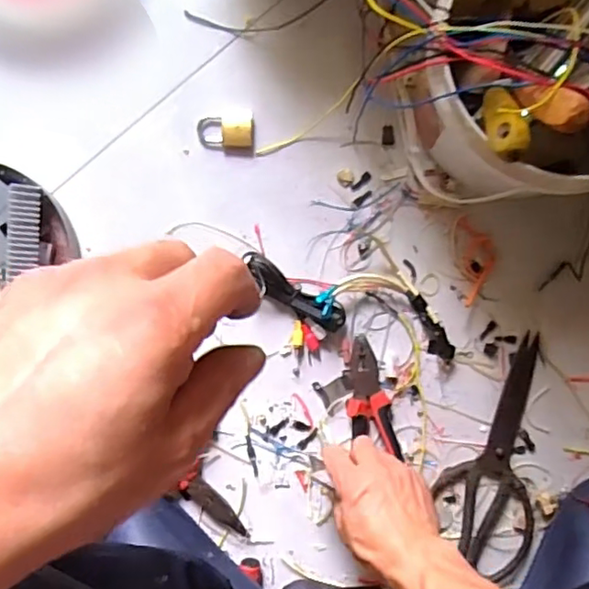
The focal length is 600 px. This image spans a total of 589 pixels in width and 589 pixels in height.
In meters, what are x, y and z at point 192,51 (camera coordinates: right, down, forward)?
(-0.110, -0.260, 0.646)

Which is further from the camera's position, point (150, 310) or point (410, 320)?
point (410, 320)

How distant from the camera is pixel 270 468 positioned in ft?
2.090

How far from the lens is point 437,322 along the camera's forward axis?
630 mm

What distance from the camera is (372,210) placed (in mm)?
639

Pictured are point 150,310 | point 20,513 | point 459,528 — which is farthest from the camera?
point 459,528

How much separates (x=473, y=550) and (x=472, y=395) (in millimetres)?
160

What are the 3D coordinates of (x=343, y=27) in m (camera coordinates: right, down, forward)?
(0.052, -0.283, 0.639)

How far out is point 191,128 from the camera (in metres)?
0.639

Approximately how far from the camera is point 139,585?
0.454m

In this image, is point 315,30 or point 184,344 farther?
point 315,30

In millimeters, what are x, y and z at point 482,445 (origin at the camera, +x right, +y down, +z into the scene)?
(199, 160, 639)

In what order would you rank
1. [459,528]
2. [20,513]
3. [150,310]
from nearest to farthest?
[20,513]
[150,310]
[459,528]

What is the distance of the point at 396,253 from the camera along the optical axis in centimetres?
64.1

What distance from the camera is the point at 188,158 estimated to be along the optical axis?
0.638 m

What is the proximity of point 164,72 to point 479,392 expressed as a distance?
1.580ft

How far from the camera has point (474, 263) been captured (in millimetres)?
639

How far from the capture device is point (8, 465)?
15.6cm

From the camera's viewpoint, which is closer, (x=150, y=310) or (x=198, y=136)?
(x=150, y=310)

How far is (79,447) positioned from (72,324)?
0.117 ft

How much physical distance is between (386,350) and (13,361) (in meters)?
0.504

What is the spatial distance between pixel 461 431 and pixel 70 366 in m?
0.551

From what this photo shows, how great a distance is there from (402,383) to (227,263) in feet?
1.507
